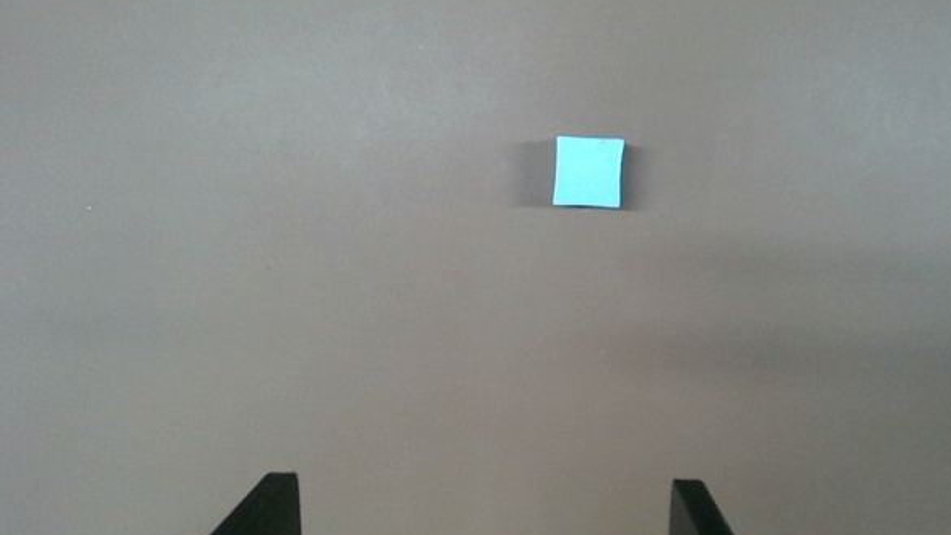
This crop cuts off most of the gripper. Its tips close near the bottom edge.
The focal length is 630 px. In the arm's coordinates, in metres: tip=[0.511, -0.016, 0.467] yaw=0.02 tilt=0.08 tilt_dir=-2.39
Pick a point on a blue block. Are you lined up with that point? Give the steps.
Blue block: at (587, 160)
Going straight down, the gripper lands at: (544, 272)
Error right in the image ~ 0.041 m
Error up in the image ~ 0.106 m
Image right, in the arm's axes = (cos(yaw), sin(yaw)) = (cos(0.02), sin(0.02)) = (1.000, 0.020)
Image up, in the arm's axes = (-sin(yaw), cos(yaw)) = (-0.020, 1.000)
Move = error right * image right + error up * image up = 0.041 * (1.000, 0.020) + 0.106 * (-0.020, 1.000) = (0.039, 0.107) m
Target = tip + move = (0.511, -0.016) + (0.039, 0.107) = (0.550, 0.091) m
Distance to move = sqrt(0.039**2 + 0.107**2) = 0.114 m
Lined up (within 0.02 m)? 0.114 >= 0.02, so no
